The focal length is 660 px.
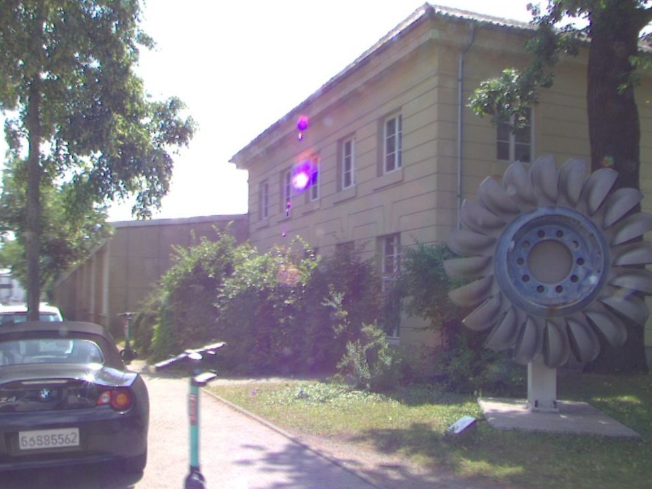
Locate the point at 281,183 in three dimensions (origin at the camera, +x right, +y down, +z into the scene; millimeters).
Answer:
(-1781, -2270, 25658)

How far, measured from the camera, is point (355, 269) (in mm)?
16161

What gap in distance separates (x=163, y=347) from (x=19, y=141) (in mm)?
6871

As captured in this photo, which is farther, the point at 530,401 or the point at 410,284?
the point at 410,284

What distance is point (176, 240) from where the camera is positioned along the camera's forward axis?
1086 inches

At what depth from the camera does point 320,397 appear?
9971mm

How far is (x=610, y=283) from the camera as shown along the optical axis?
809cm

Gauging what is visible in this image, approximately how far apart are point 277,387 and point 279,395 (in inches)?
44.0

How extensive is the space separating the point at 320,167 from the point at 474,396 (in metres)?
12.6

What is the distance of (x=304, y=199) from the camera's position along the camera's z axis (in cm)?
2321

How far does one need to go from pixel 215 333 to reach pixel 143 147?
613 centimetres

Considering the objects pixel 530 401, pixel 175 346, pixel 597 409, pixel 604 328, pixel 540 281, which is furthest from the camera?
pixel 175 346

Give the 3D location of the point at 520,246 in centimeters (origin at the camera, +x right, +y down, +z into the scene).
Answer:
(235, 4, 829)

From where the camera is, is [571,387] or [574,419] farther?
[571,387]

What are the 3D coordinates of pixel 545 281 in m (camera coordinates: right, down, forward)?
(2.69, 0.45, 8.39)

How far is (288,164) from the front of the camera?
24.8 metres

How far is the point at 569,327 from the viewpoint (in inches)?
320

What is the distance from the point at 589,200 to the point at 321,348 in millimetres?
7733

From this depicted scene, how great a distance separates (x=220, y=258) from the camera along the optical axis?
49.8 feet

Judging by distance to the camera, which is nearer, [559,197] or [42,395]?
[42,395]

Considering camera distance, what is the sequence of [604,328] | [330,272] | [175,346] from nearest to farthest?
[604,328] < [175,346] < [330,272]

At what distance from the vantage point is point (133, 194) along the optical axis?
10.8 meters

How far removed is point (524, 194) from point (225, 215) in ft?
70.4
